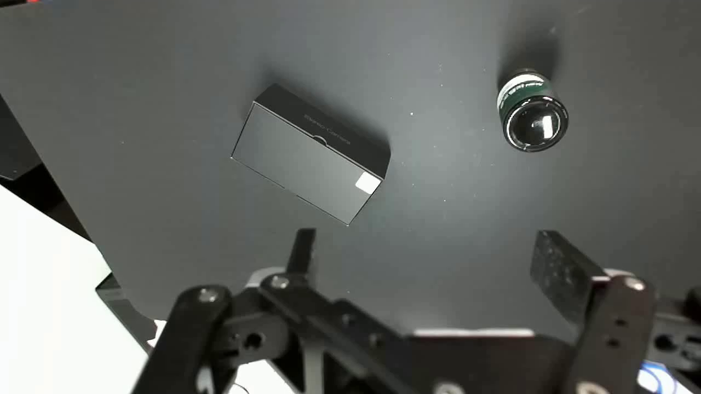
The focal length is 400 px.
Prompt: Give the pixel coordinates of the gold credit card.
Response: Not in frame

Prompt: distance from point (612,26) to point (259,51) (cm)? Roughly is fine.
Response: 44 cm

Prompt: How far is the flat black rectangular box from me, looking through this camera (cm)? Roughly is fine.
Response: 55 cm

